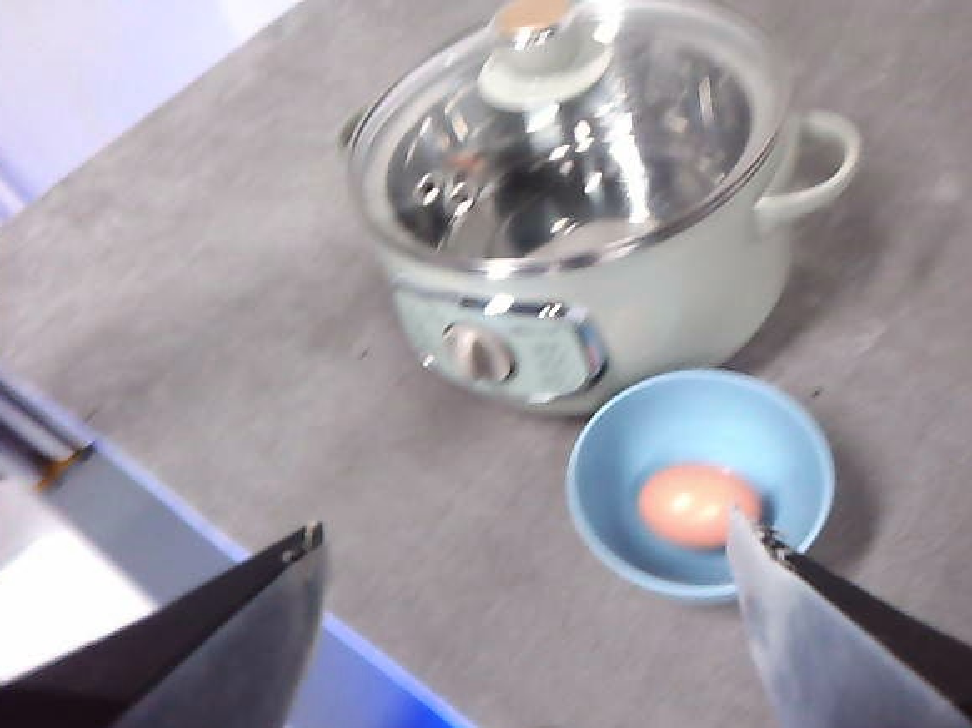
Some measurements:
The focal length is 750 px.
(1) On the screen, to get to the egg at <686, 500>, which vertical direction does the knob at <479, 354> need to take?
Solution: down
(2) Straight-line from the fingertips, is the bowl at <719, 417> at most 200 millimetres away? True or false?
Solution: false
(3) gripper too close to the knob at <479, 354>. which way should it move sideways, left or right?
Solution: right
(4) left or right: which way does the egg at <686, 500> go to reach the knob at <479, 354>?
Solution: left
